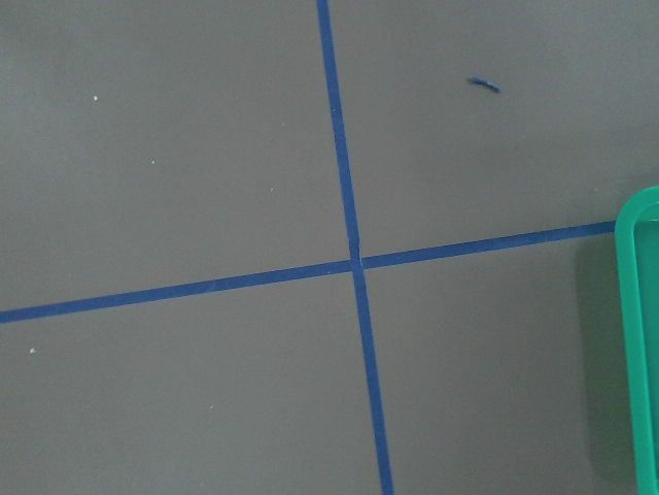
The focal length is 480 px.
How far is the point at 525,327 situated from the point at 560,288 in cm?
4.4

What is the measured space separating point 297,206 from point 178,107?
0.436 feet

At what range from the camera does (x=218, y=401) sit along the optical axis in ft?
1.31

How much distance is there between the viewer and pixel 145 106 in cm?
41.1

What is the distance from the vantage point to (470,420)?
0.40 metres

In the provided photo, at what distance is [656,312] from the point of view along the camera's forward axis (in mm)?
396

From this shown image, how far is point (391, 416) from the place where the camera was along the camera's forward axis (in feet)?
1.31

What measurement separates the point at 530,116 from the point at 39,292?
0.44 meters

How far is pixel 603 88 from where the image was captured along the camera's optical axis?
406 mm

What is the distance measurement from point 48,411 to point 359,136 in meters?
0.35

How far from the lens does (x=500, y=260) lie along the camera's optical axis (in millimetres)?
402

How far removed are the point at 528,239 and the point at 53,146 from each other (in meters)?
0.41

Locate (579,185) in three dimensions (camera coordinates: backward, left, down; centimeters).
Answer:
(-40.4, -21.1, -5.4)

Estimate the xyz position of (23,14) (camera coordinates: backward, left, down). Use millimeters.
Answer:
(-415, 268, -205)

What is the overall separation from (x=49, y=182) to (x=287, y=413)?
0.927 feet

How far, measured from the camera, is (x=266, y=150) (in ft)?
1.34

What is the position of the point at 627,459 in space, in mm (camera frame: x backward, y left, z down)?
(-395, -248, 175)

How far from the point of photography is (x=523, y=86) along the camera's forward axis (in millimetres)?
407
